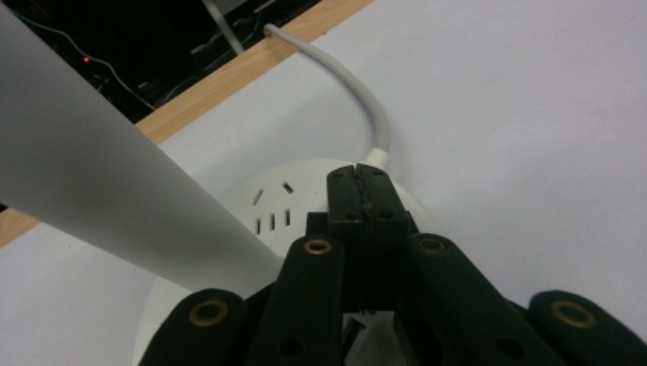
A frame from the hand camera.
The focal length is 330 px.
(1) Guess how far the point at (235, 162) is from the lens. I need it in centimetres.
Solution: 21.3
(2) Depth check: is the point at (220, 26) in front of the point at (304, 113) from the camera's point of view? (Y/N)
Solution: N.
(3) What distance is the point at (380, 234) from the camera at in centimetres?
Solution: 7.7
